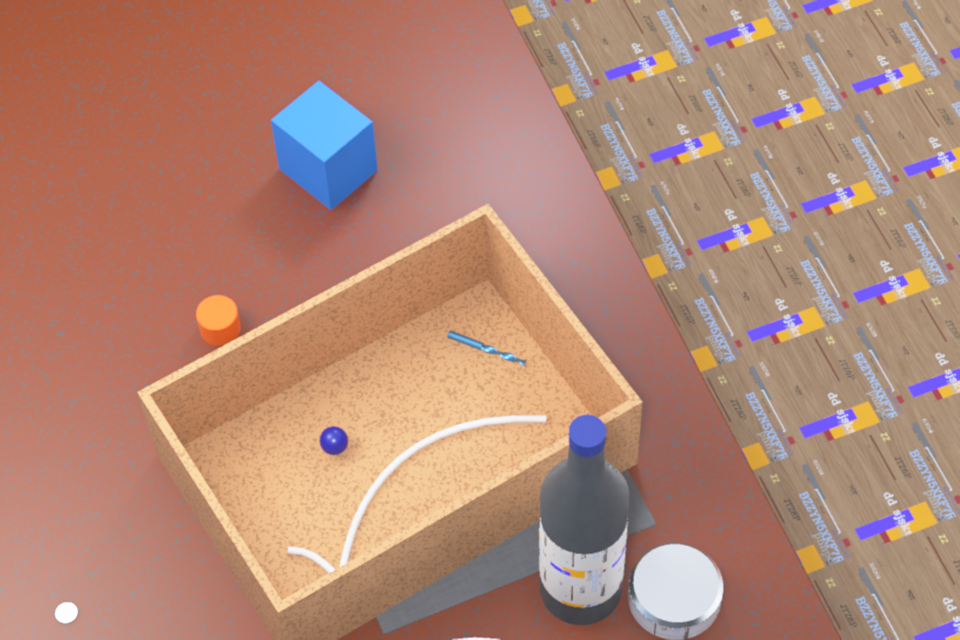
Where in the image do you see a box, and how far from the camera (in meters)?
(324, 144), 2.192 meters

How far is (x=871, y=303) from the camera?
2950 mm

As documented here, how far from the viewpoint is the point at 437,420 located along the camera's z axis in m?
2.120

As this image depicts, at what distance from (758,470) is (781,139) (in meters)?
0.528

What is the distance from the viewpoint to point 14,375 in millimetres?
2160

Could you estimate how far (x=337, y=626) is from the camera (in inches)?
78.13

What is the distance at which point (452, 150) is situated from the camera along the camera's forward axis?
2.290 meters

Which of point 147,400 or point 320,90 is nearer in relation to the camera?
point 147,400

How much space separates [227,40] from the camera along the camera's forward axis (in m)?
2.373

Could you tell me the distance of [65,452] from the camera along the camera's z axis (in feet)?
6.935

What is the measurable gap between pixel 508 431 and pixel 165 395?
331 millimetres

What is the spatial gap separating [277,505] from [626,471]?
0.332 m

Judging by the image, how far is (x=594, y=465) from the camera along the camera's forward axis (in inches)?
70.58

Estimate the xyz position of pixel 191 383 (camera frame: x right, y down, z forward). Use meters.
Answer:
(-0.267, 0.059, 2.034)

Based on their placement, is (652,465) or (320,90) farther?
(320,90)

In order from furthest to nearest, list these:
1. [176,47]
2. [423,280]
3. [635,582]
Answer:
[176,47]
[423,280]
[635,582]

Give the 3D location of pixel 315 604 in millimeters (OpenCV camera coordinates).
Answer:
(-144, 249, 1922)

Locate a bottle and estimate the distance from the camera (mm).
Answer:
(583, 529), 1845 mm

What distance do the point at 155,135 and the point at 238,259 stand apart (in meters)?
0.184
